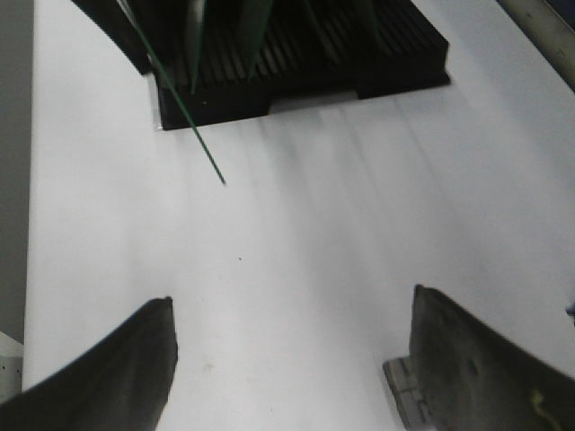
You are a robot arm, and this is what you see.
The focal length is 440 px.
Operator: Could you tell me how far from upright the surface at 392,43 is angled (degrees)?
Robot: 87°
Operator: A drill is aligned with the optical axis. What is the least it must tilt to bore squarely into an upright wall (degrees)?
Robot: 59°
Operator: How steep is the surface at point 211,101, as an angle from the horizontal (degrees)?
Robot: 81°
